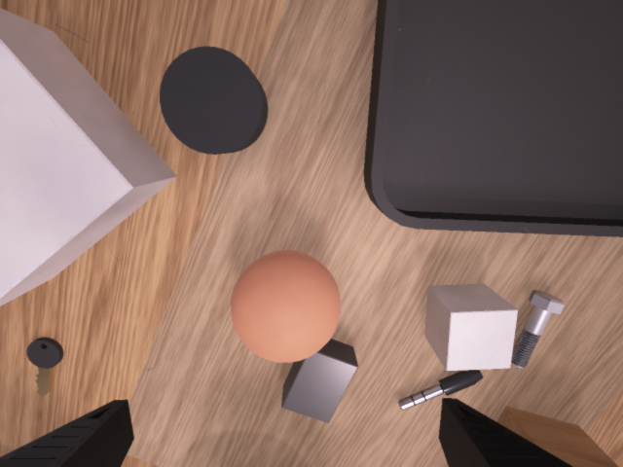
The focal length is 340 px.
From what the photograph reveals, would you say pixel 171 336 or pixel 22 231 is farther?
pixel 171 336

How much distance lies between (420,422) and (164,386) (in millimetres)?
173

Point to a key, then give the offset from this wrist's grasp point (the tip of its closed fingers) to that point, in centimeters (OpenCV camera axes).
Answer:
(45, 361), offset (-15.7, 2.0, 10.2)

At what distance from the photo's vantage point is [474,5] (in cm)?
16.8

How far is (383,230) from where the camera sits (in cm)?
19.9

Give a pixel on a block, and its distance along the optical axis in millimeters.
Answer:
[319,380], 199 millimeters

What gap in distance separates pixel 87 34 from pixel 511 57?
0.703 feet

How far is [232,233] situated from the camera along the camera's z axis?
0.197 meters

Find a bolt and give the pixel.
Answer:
[534, 325]

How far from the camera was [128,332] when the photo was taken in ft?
0.698

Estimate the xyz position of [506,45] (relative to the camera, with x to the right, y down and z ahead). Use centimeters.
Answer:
(9.8, -9.5, 17.2)

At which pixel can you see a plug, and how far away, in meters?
(444,386), 0.217 meters

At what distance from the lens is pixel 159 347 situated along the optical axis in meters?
0.215

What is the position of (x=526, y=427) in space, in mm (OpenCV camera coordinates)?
(134, 122, 214)

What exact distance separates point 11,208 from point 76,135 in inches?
1.68

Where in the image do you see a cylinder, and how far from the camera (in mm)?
[212, 101], 154 mm

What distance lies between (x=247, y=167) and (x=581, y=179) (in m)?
0.186

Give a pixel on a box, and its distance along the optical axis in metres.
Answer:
(60,159), 0.136 metres

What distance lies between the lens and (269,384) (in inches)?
8.81

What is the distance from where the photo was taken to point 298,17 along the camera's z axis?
17.0 centimetres

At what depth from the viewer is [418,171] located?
0.615 feet

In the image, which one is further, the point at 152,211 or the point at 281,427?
the point at 281,427

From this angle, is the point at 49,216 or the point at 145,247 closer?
the point at 49,216
